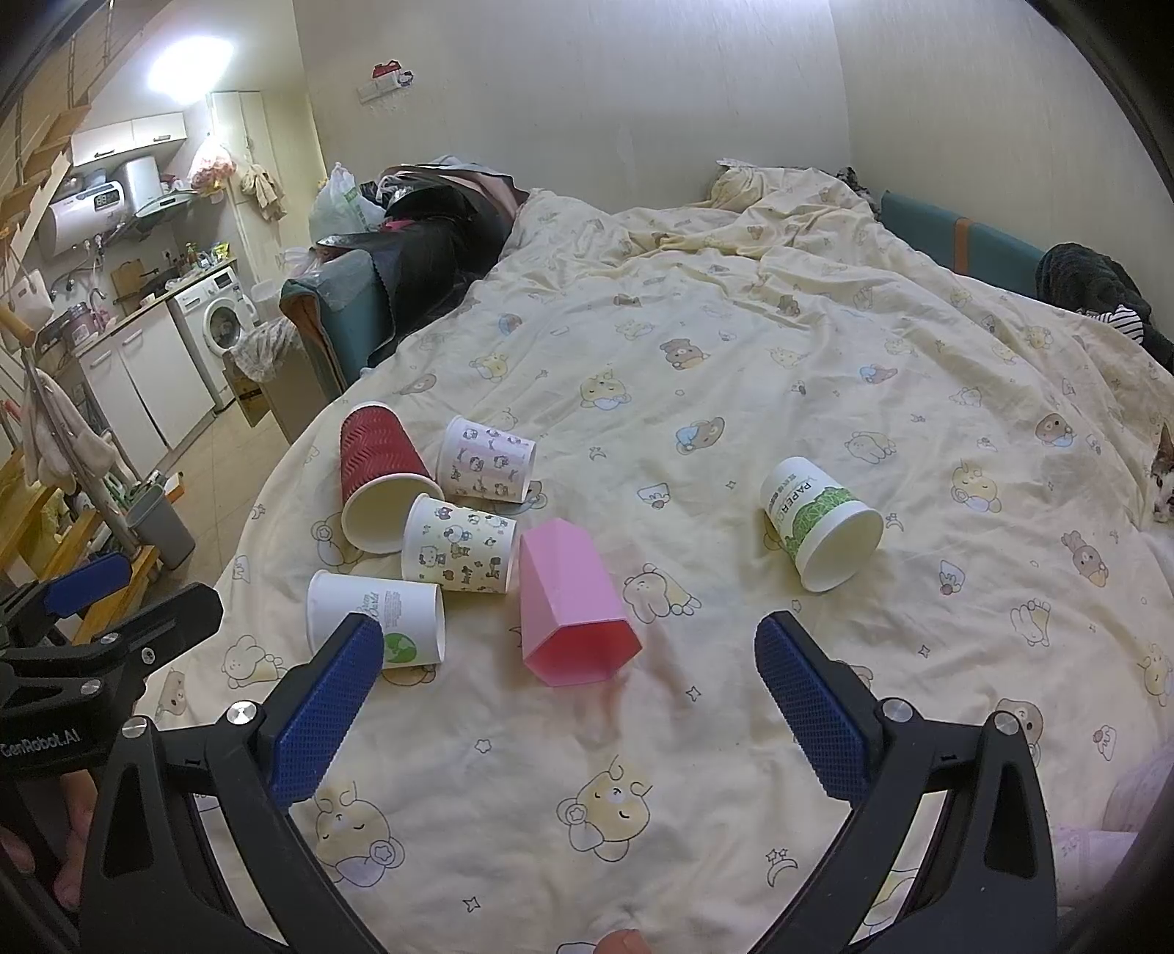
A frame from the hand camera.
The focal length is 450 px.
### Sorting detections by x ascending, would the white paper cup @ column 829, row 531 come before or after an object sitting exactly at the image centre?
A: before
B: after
B

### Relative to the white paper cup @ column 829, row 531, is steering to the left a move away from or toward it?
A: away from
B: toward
A

